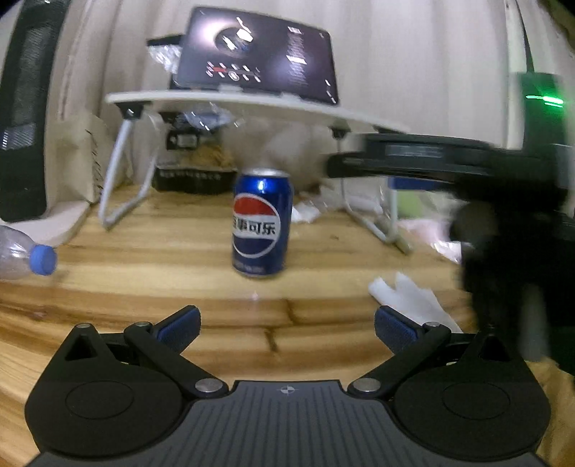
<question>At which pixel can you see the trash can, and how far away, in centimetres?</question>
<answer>no trash can visible</answer>
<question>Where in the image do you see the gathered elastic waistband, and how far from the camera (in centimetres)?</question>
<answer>no gathered elastic waistband visible</answer>
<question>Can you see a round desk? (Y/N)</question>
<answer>N</answer>
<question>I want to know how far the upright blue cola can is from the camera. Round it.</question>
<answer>about 27 cm</answer>
